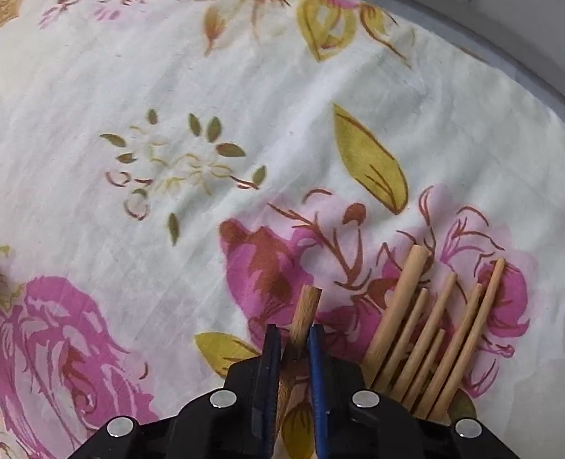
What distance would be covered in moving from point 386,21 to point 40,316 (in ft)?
0.80

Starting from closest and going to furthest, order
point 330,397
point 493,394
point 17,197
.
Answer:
point 330,397, point 493,394, point 17,197

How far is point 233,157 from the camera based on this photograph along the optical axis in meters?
0.14

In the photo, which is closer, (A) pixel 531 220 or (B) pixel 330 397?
(B) pixel 330 397

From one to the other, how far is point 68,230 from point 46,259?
21 mm

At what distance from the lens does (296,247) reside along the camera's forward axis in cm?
13.3

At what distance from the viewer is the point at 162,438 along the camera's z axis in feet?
0.21

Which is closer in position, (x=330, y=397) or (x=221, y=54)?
(x=330, y=397)

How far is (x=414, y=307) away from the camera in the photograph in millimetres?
126

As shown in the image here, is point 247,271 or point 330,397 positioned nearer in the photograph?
point 330,397

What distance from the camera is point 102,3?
0.571 feet

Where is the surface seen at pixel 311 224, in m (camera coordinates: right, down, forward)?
(0.012, -0.002, 0.135)

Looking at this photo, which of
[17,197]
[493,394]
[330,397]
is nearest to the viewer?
[330,397]

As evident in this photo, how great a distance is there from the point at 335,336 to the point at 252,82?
0.12 metres

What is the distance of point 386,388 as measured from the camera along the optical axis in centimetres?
12.0

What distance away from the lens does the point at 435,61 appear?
0.482 ft

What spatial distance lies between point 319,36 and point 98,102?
0.12 meters

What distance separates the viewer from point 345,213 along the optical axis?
0.442ft

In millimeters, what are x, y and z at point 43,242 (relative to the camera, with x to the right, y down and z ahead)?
(-126, 4, 142)

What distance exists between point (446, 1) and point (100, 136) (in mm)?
613

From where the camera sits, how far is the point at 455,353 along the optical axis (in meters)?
0.12

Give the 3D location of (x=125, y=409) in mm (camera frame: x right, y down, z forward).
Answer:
(-74, 81, 124)
